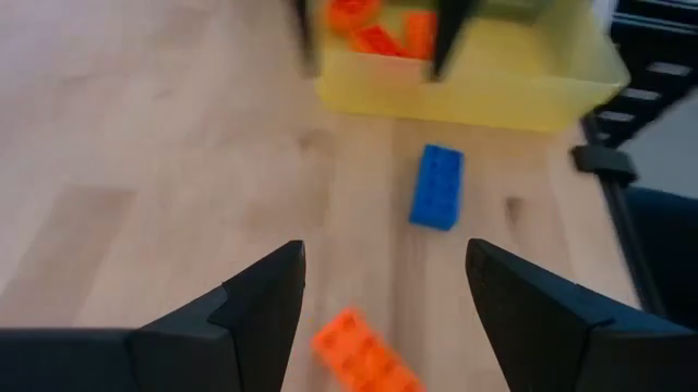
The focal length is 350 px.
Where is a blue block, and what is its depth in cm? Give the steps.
Location: (434, 212)
Opposite edges: (417, 183), (461, 192)
Apparent span = √((461 − 417)² + (192 − 183)²) = 45 px
Actual span ≈ 3.2 cm
Distance = focal length × actual span / apparent span = 350 × 3.2 / 45 = 24.9 cm
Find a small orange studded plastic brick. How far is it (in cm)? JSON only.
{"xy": [369, 369], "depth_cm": 19.2}
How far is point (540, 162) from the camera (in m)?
0.30
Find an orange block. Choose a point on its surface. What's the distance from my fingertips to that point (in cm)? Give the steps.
Where the fingertips would meet: pixel (384, 260), depth ≈ 11.0 cm
Orange block: pixel (372, 39), depth ≈ 32.1 cm
Forward = object depth − fingertip depth = 32.1 − 11.0 = 21.1 cm
Right of the fingertips ≈ 0.9 cm
Down from the fingertips ≈ -16.5 cm
Distance = √(forward² + right² + down²) = √(21.1² + 0.9² + (-16.5)²) = 26.8 cm
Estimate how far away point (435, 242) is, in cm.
25.5
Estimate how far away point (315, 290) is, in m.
0.23
